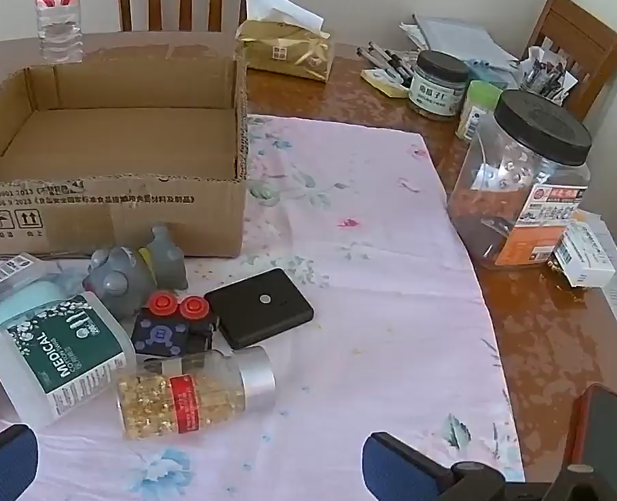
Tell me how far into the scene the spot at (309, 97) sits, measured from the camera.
Depth: 64.6 cm.
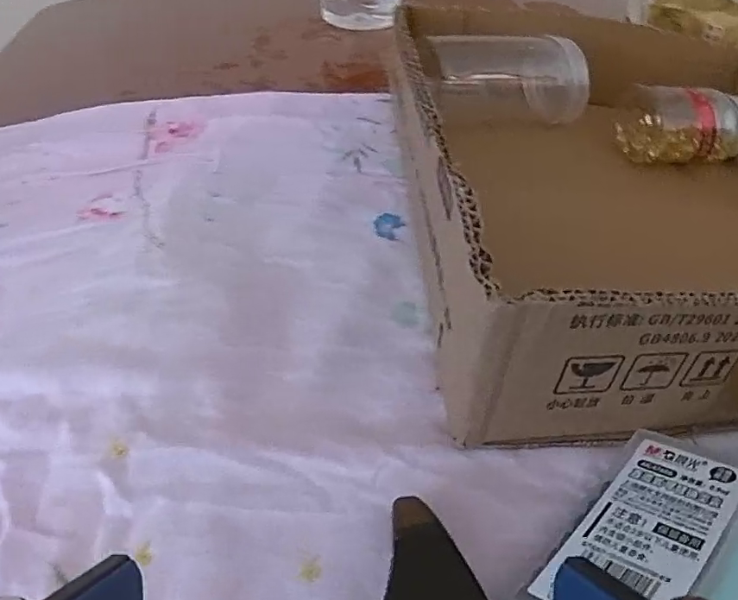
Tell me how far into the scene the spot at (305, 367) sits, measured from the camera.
Depth: 24.4 cm.
